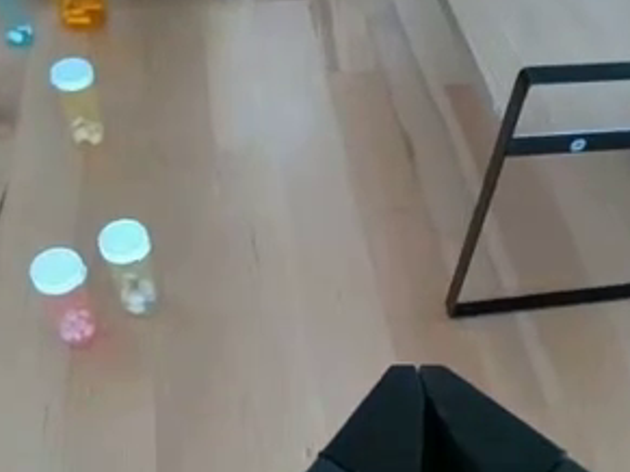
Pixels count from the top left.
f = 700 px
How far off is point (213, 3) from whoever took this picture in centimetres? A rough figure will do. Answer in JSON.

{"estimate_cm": 64}

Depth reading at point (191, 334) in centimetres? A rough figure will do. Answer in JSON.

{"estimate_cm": 42}

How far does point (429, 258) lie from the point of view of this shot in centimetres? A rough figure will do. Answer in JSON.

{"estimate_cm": 46}

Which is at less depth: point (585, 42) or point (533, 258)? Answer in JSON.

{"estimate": "point (585, 42)"}

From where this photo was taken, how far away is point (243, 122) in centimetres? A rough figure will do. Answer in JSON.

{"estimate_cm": 54}

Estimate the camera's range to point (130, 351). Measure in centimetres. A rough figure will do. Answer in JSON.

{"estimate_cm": 41}

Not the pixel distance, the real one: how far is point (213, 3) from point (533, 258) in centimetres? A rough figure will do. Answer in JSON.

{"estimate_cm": 37}

